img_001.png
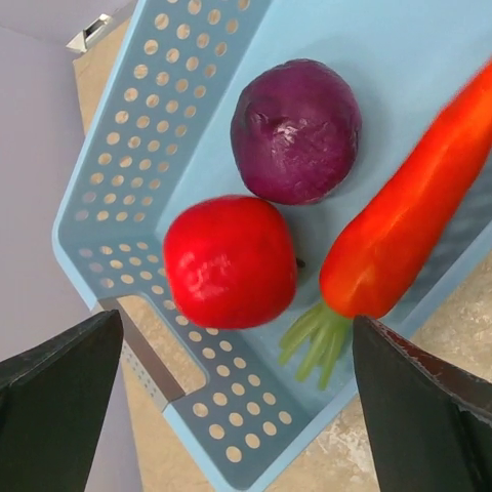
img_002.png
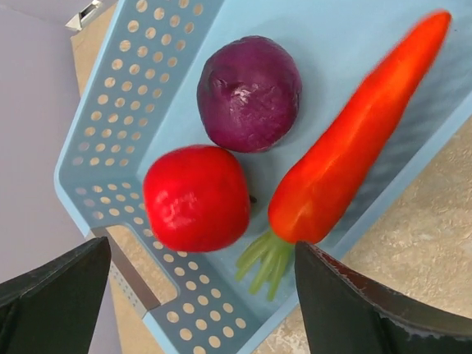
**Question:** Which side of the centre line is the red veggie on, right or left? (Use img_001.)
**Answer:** right

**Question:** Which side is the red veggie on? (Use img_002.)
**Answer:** right

